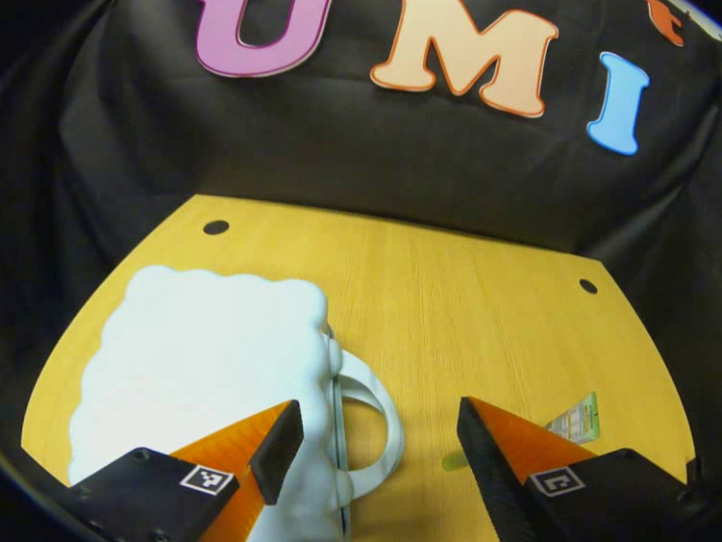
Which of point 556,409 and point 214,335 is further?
point 556,409

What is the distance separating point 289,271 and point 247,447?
0.44m

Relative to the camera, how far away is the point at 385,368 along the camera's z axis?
15.22 inches

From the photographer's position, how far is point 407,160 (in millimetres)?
598

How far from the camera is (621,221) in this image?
60.1cm

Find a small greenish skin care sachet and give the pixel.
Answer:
(576, 419)

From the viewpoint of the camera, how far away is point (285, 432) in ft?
0.39

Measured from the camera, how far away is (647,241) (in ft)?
1.93

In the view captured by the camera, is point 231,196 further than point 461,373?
Yes

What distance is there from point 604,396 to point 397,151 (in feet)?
2.15

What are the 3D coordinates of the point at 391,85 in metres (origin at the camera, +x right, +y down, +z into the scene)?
(0.049, -0.390, 0.471)

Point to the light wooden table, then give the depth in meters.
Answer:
(461, 312), 0.491 meters

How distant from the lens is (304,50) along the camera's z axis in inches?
16.38

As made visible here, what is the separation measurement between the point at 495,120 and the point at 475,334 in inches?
18.28

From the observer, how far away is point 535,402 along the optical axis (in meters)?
0.35

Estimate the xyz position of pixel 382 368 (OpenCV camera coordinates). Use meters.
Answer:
(0.026, 0.145, 0.386)

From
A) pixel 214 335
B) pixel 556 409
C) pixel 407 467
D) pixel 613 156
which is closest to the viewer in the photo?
pixel 214 335

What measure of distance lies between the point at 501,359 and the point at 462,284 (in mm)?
189

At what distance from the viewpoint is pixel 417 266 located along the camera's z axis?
0.58 m
